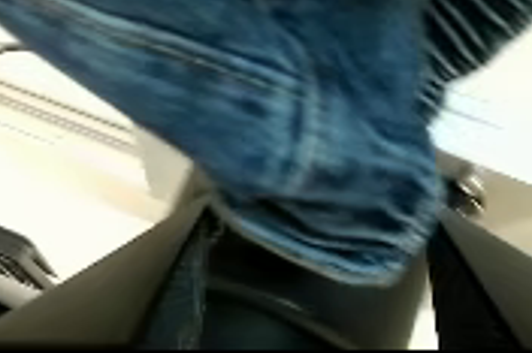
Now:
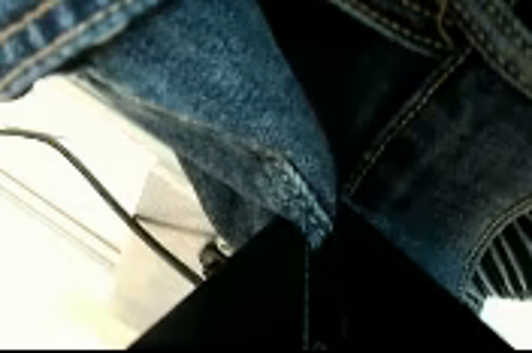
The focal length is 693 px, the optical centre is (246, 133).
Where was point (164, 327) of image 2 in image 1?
on the gripper
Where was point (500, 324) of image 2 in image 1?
[502, 96]
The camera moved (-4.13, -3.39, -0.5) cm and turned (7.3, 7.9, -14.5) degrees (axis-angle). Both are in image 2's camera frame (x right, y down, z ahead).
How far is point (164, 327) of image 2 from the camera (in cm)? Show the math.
In image 1: it moves with the camera, so can't triangulate
Estimated depth ≈ 10.1 cm
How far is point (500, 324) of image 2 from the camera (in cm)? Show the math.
In image 1: (502, 96)
Lens distortion: small
Corrected for the turn = (502, 96) rotated by (-7.3, -7.9, 14.5) degrees = (390, 235)
Parallax in x = 390 − 500 = -110 px
Pixels from centre = 390 − 246 = 144 px
Depth = (focal length × move right − pixels from centre × move ahead) / parallax = (693 × (-4.13) − 144 × (-0.5)) / (-110) = (-2862.09 − (-72)) / (-110) = -2790.09 / (-110) = 25.4 cm
